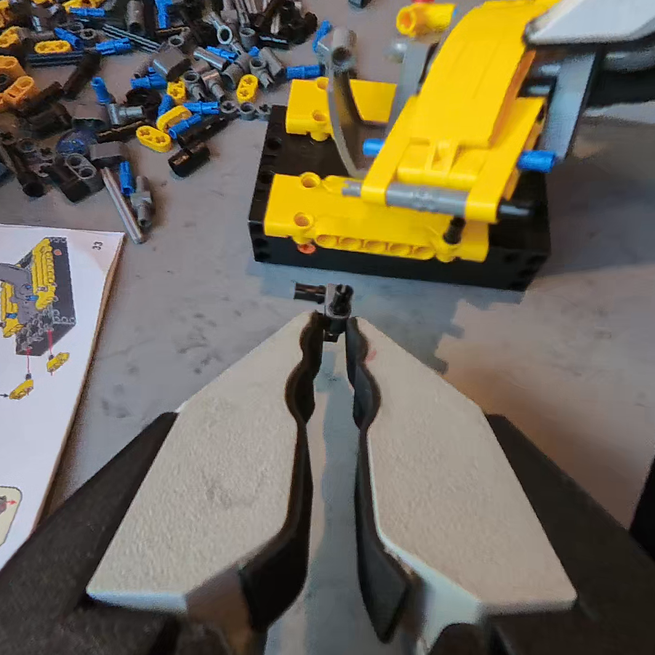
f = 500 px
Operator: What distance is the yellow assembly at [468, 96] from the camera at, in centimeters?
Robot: 13.8
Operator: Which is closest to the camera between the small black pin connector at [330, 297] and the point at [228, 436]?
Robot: point at [228, 436]
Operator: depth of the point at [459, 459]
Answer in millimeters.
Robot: 83
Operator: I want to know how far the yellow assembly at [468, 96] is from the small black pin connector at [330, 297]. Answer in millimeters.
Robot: 65
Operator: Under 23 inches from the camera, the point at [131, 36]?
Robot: Yes.
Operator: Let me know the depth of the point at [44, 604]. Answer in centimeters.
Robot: 6.1
